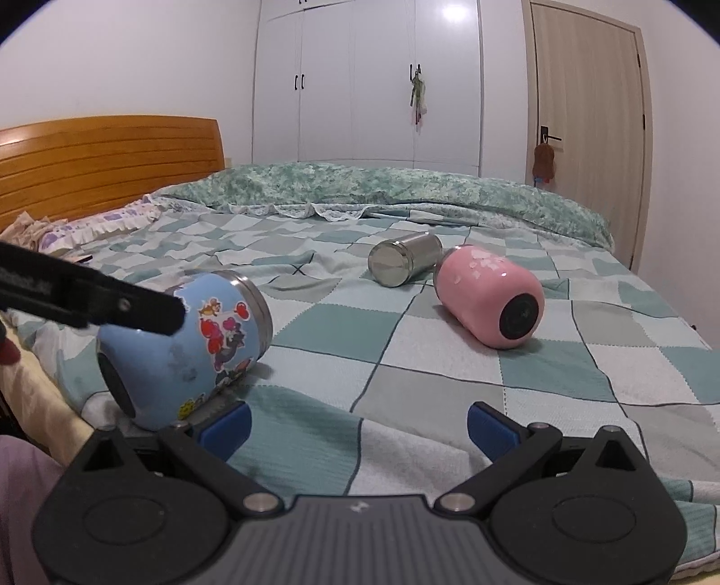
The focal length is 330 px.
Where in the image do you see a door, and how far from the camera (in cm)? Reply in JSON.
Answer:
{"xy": [585, 126], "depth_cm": 148.0}

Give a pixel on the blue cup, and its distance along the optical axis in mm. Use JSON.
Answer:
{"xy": [179, 351], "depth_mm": 171}

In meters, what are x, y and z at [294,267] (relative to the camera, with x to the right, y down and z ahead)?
(-0.101, -0.085, 0.488)

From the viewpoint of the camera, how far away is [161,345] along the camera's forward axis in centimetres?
16.3

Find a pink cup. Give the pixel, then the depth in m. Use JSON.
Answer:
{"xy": [490, 296], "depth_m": 0.272}

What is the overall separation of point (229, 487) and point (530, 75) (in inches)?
94.38

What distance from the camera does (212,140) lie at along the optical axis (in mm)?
1813

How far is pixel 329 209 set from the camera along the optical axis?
101.4cm

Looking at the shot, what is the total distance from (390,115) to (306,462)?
226.2cm

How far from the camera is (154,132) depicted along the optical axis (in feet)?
4.449

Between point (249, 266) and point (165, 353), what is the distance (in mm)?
355

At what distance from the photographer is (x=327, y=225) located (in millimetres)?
858

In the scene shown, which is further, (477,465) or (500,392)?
(500,392)

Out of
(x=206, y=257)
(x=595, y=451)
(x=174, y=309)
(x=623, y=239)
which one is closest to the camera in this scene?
(x=595, y=451)

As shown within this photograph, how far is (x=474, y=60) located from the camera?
1.547 meters

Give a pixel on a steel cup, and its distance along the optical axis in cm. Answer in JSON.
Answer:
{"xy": [405, 258], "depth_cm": 42.5}

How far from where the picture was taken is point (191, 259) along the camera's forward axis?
0.589m

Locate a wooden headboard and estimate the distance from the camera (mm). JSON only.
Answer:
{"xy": [107, 166], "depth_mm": 1137}

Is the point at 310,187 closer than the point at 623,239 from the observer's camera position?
Yes

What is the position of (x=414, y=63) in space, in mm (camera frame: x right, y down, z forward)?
(341, -1707, 1677)

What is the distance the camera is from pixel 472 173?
6.188ft

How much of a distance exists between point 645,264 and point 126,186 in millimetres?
3131
